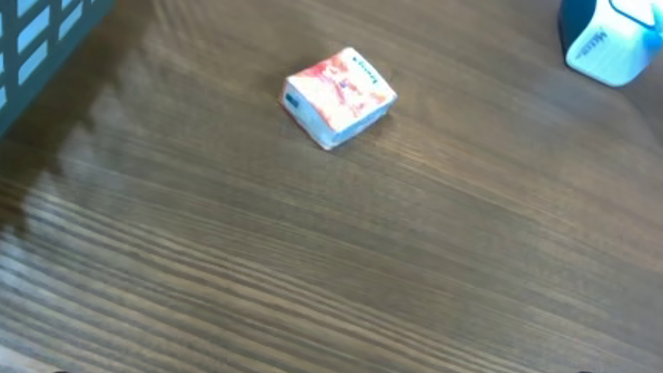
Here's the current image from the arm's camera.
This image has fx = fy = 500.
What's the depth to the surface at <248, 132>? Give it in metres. I'd estimate 0.345 metres.
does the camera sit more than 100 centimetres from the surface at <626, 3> no
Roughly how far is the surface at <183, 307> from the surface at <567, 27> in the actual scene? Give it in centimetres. Roughly 51.2 centimetres in a straight line.
